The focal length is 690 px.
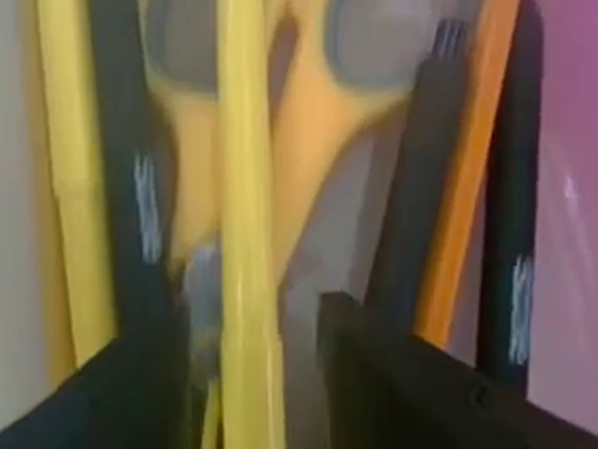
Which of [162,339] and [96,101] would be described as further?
[96,101]

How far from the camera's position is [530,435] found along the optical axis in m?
0.07

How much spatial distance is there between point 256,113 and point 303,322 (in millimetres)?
43

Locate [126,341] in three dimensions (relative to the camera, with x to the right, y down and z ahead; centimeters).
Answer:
(-2.2, 1.5, 8.6)

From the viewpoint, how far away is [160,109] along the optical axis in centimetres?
14.1

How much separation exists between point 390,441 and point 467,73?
0.287 ft

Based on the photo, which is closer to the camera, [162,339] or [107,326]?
[162,339]

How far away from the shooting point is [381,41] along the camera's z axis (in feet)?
0.49

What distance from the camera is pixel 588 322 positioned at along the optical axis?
0.492 feet

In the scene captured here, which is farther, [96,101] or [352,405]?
[96,101]

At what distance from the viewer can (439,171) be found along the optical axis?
142mm

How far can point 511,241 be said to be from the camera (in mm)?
147

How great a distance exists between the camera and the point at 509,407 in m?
0.08

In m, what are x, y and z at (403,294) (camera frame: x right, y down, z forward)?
(0.019, 0.013, 0.138)

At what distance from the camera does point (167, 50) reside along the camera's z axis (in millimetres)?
145

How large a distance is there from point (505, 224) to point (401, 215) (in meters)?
0.02

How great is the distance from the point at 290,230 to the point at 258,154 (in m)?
0.02
